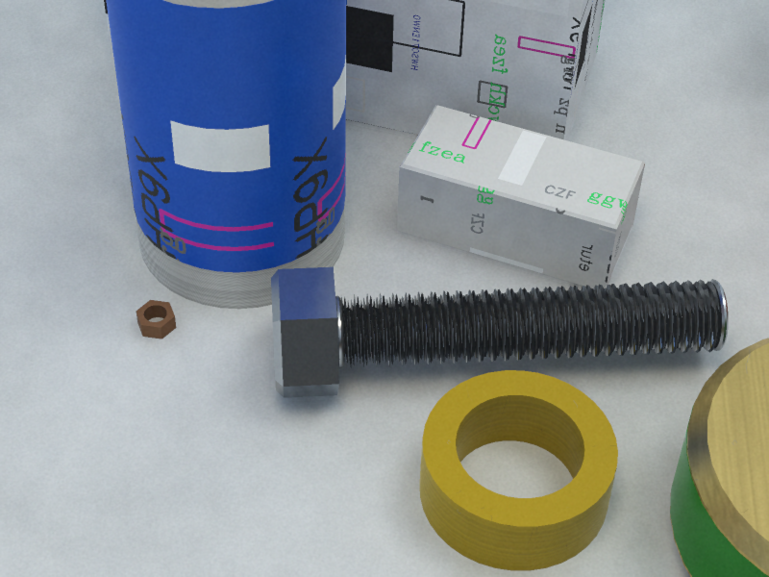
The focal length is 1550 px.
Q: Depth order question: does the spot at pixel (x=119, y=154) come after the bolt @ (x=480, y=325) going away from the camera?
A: Yes.
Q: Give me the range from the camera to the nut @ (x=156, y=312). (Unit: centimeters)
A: 43.5 cm.
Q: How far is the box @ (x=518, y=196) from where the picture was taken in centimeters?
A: 43.4 cm.
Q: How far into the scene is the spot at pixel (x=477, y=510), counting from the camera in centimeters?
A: 37.1 cm.
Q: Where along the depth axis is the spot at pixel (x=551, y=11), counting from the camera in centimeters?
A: 44.3 cm.
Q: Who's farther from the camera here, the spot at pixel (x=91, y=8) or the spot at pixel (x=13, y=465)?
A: The spot at pixel (x=91, y=8).
